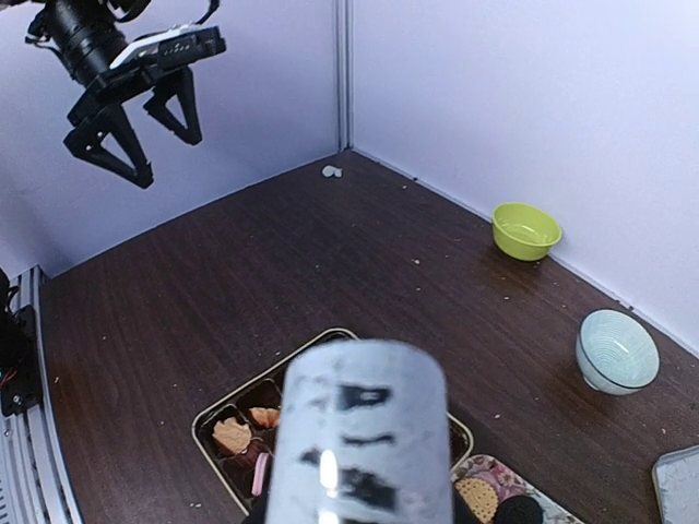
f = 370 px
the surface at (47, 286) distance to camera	47.7 cm
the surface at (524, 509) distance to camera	25.4 cm
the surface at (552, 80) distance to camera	43.9 cm
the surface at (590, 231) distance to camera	49.0 cm
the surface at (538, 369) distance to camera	38.6 cm
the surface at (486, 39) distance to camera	48.5 cm
